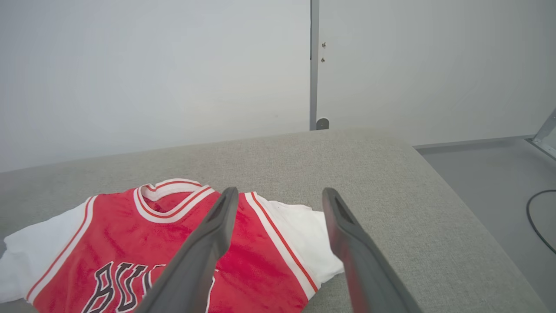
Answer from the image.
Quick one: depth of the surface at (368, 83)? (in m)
0.656
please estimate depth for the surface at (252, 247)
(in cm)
23.2
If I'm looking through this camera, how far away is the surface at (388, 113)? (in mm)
730
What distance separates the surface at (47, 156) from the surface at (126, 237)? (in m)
0.685
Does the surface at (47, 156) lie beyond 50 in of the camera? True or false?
False.
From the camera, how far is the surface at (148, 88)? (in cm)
55.6
